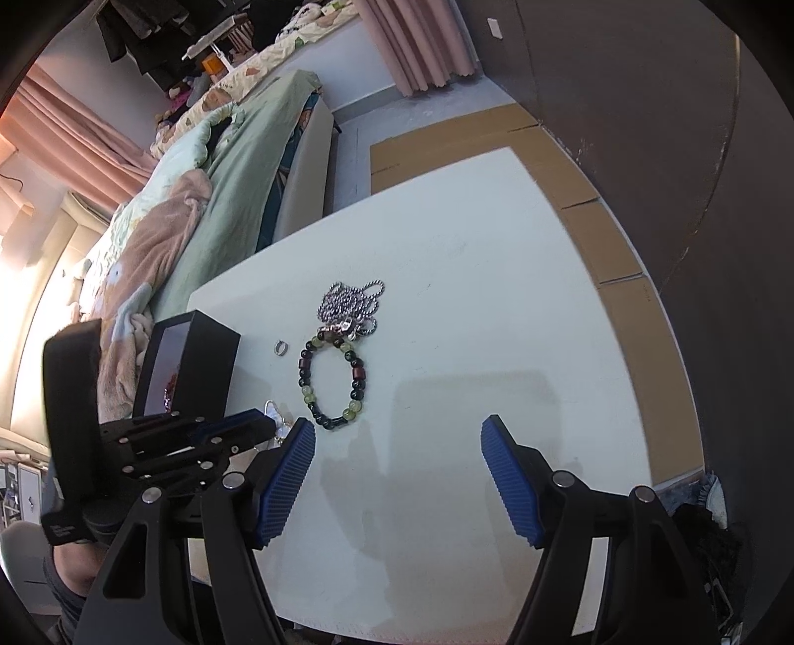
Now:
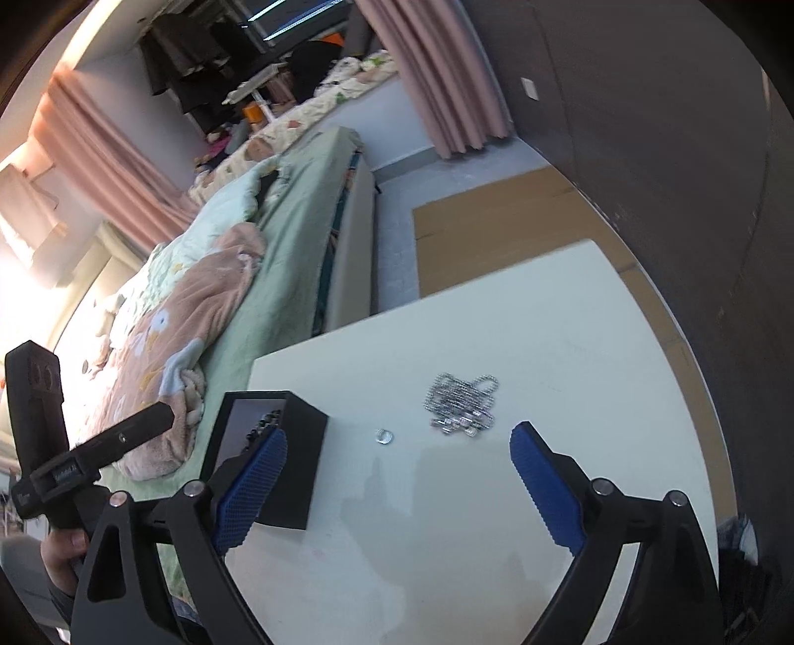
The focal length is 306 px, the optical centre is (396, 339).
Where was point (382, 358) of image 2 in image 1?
[287, 274]
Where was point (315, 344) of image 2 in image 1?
[236, 271]
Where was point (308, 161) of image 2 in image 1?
[262, 104]
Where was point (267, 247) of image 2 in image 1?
[213, 190]
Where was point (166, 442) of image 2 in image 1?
[120, 386]
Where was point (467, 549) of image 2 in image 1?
[346, 463]
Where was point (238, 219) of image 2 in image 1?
[189, 167]
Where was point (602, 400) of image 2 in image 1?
[494, 302]
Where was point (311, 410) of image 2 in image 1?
[222, 328]
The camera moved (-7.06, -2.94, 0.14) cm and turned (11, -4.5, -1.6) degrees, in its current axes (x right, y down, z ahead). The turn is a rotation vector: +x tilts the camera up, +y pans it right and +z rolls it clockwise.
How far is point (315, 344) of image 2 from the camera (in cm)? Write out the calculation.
Same point in image 1: (236, 271)
Lens distortion: too large to triangulate
Depth ≈ 35.7 cm
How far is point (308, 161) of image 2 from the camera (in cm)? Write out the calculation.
Same point in image 1: (262, 104)
Lens distortion: too large to triangulate
Depth ≈ 97.5 cm
